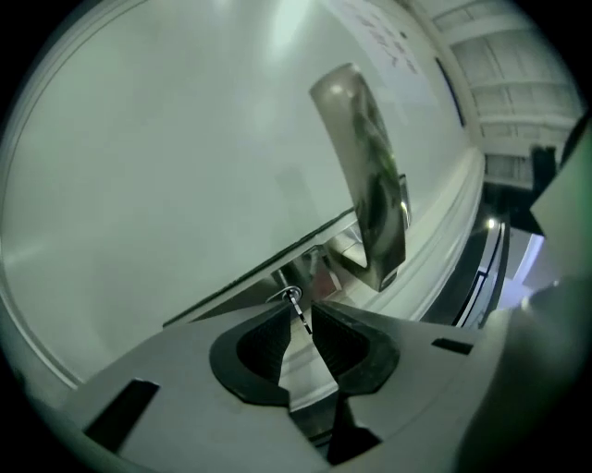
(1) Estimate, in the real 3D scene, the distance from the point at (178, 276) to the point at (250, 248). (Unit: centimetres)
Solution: 6.2 cm
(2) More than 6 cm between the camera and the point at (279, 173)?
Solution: yes
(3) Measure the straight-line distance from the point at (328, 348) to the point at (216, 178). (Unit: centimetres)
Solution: 14.2 cm
